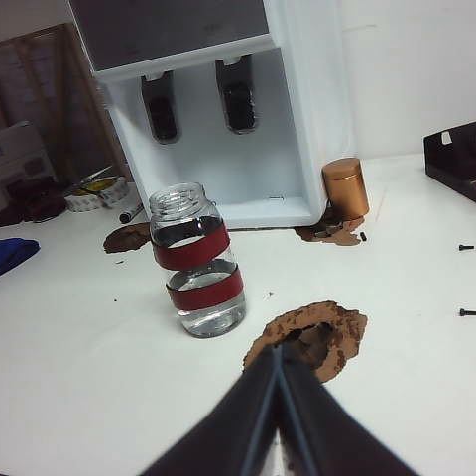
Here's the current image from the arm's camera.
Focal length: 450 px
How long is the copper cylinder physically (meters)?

about 0.074 m

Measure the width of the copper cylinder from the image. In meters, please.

about 0.043 m

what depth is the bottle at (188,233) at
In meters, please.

about 0.360 m

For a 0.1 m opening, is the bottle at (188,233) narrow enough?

yep

